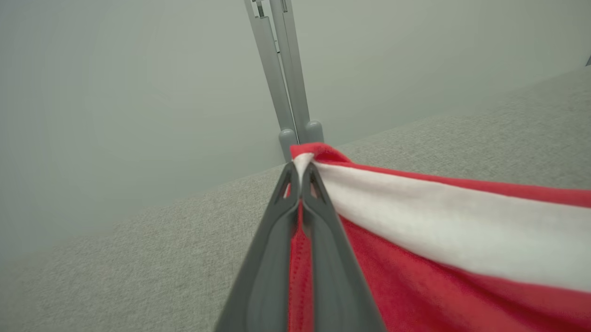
Looking at this photo, is point [528, 111] farther from the camera than point [256, 202]?
Answer:
Yes.
Which is the more faraway one, point [515, 169] or point [308, 23]?
Answer:
point [308, 23]
In this picture, how far from the camera is point [91, 276], in centimeters?
Answer:
16.9
Measure how far point [308, 23] and point [515, 169] are from each other. [centimeters]
Answer:
37.5
what is distance between point [91, 276] and point [206, 90]
[centimeters]
Answer:
34.6
In this photo, does point [54, 119] lie less than 20 centimeters from the point the shot was taken from?
Answer:
No.
